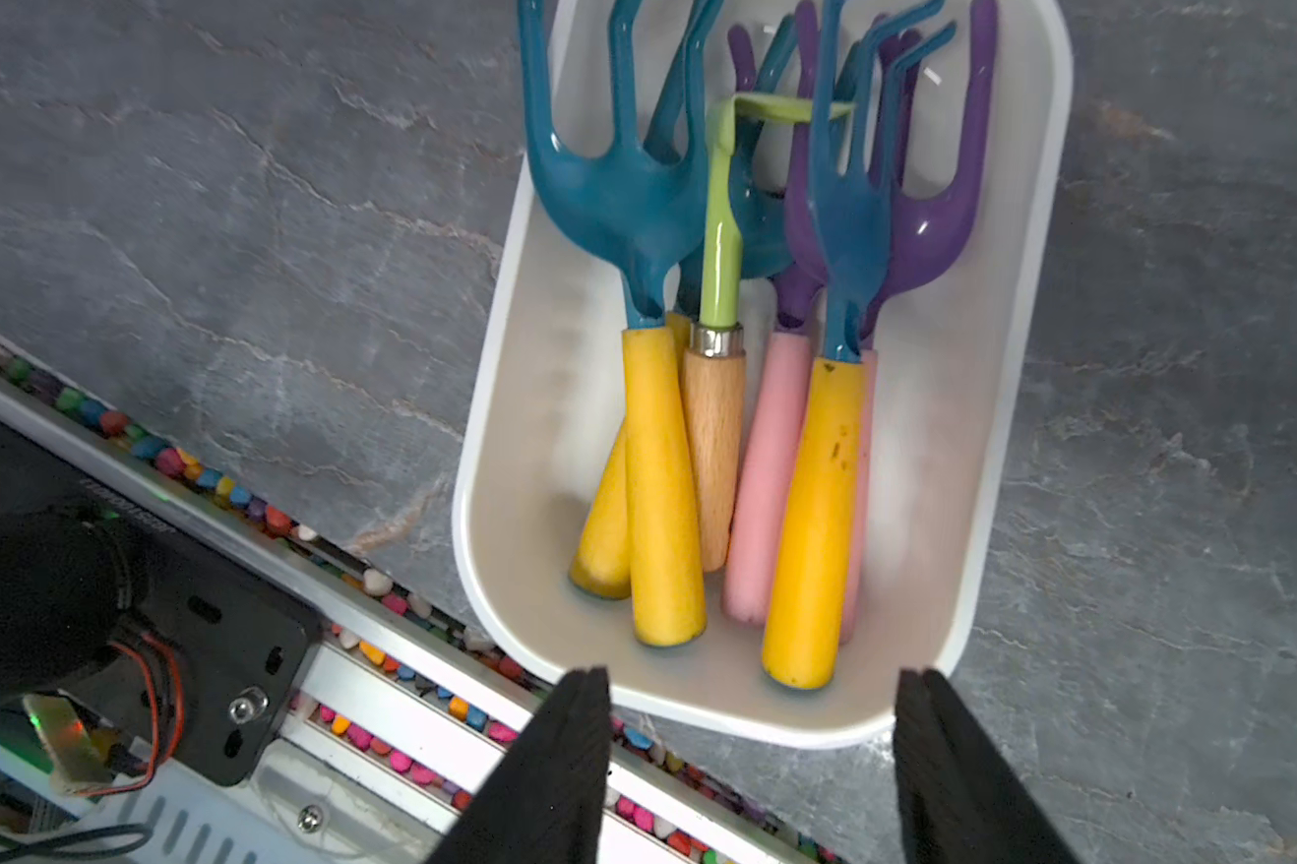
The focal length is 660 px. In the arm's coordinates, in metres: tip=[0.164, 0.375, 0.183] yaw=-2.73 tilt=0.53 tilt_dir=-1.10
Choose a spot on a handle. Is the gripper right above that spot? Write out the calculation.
Handle: pixel (816, 531)
Going straight down, the gripper lands at: (763, 512)
Gap right in the image ~ 0.017 m
Gap up in the image ~ 0.000 m
Image right, in the arm's axes = (cos(yaw), sin(yaw)) = (cos(-2.73), sin(-2.73)) = (-0.916, -0.400)
Image up, in the arm's axes = (-sin(yaw), cos(yaw)) = (0.400, -0.916)
Move = gap right * image right + gap up * image up = 0.017 * (-0.916, -0.400) + 0.000 * (0.400, -0.916) = (-0.016, -0.007) m
Target = tip + move = (0.164, 0.375) + (-0.016, -0.007) = (0.148, 0.368) m
Length of the move = sqrt((-0.016)**2 + (-0.007)**2) = 0.017 m
Lined up (within 0.02 m)? 0.017 < 0.02, so yes
